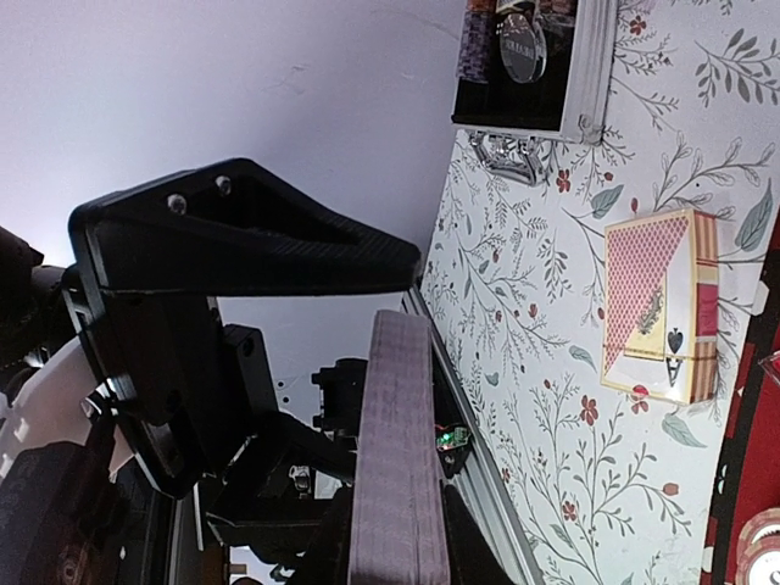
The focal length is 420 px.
Prompt: Which way is the small box near (659, 354), left or right of the gripper jaws?
Response: Right

Prompt: 3.8 cm forward along the gripper axis — would that still leave it short of the small box near (659, 354)? True or false?
Response: True

